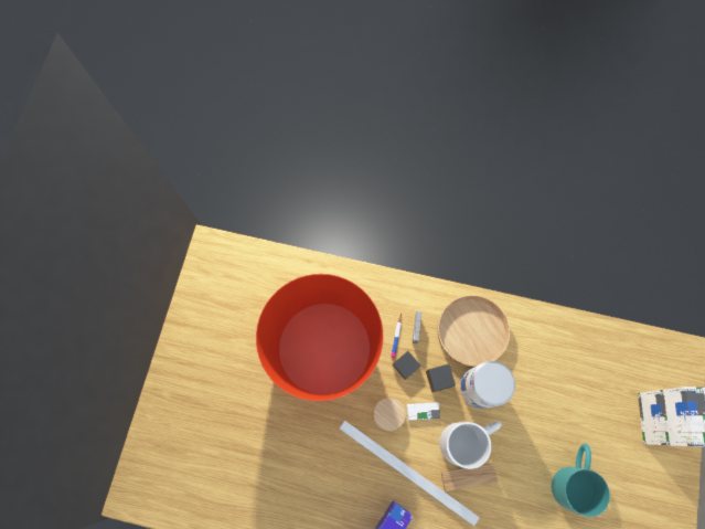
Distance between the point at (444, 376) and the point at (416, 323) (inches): 4.2
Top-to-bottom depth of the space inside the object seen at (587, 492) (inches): 2.5
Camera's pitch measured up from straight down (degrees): 16
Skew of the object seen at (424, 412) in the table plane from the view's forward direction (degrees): 88
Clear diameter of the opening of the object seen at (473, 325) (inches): 5.1
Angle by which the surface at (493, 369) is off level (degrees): 2
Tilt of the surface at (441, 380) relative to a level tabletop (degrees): 0
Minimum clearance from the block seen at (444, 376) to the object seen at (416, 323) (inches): 2.1
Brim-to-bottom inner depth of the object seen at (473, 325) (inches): 0.9
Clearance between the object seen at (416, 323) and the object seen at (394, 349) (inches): 0.9
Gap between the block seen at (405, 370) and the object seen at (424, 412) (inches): 1.7
